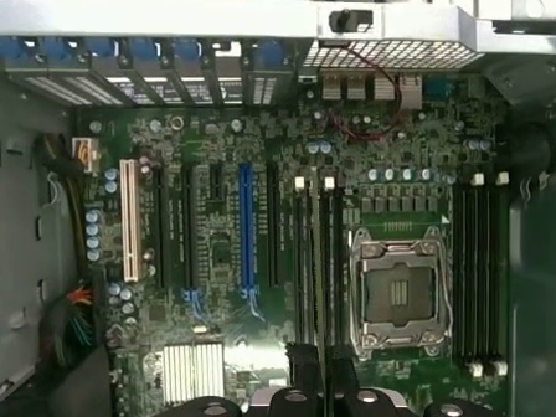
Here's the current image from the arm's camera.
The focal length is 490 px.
Q1. Can you tell how far the board at (x=219, y=250) is from the camera? Report lengths in cm.
A1. 36.7

Q2. Give an estimate of the distance between the point at (x=51, y=205) and the board at (x=219, y=250). Report lengths in cm.
A2. 11.7

Q3. Please verify whether the lens is less than 27 centimeters from the point at (x=81, y=267).
A3. No.

Q4. Does the camera see the point at (x=51, y=205) at a greater distance than the point at (x=518, y=222)?
A4. No.

Q5. Estimate how far from the lens the point at (x=432, y=134) is. Report lengths in cm.
A5. 37.3

Q6. Need depth of the point at (x=122, y=292) from the camera. Report lengths in cm.
A6. 35.7

